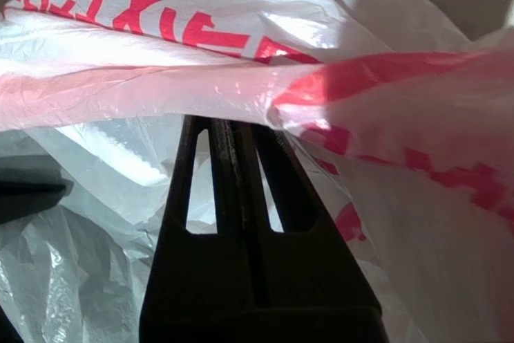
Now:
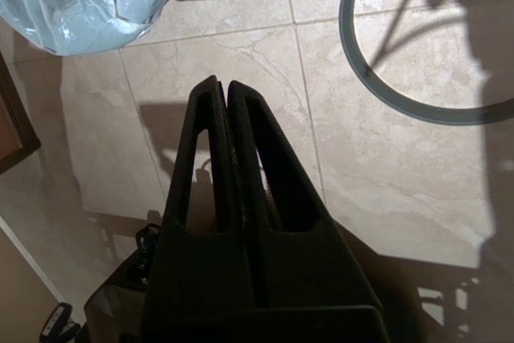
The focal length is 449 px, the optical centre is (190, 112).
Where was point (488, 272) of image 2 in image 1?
out of view
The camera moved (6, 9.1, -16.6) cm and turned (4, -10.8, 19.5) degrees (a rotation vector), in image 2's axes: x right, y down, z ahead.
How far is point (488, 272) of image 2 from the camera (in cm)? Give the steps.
In image 1: out of view, so can't triangulate
Depth by eye ≈ 59.3 cm
